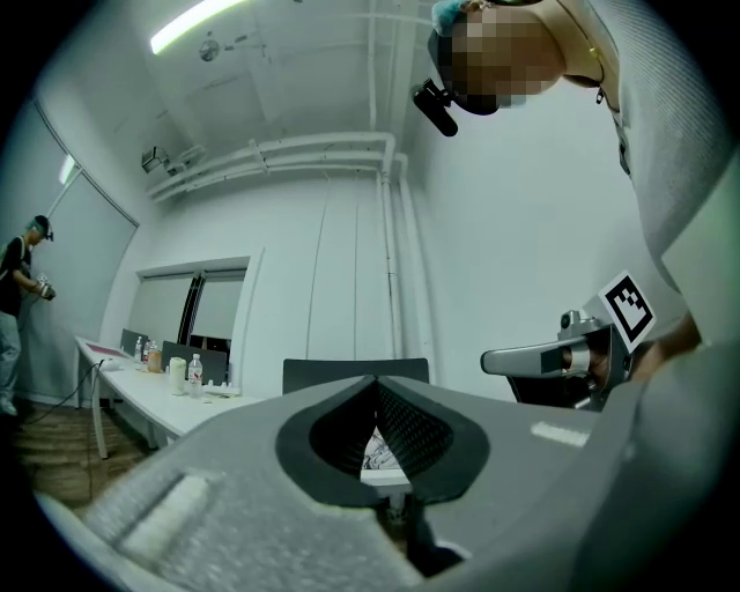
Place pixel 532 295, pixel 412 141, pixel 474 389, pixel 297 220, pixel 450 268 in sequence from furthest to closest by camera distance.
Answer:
pixel 412 141, pixel 297 220, pixel 450 268, pixel 474 389, pixel 532 295

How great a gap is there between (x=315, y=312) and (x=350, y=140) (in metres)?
1.524

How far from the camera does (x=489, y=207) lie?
30.48 inches

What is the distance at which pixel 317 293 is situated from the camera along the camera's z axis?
1168 mm

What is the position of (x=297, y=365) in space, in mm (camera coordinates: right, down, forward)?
(-415, 416, 875)

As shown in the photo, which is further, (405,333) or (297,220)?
(297,220)

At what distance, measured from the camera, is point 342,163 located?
61.32 inches

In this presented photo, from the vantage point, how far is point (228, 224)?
141.7 centimetres

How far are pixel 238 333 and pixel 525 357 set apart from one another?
141.0 centimetres

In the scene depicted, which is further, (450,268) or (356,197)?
(356,197)

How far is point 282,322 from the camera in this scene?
108.6 centimetres

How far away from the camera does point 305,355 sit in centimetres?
101.2

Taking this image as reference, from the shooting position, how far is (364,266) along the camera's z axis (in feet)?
4.116

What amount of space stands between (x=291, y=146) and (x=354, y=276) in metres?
1.399

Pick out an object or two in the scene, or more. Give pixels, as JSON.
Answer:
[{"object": "mat", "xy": [378, 454]}]

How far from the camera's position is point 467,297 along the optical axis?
0.989 metres

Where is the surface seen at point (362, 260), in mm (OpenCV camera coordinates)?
(-77, -222, 1272)

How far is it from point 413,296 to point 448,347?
0.409 m
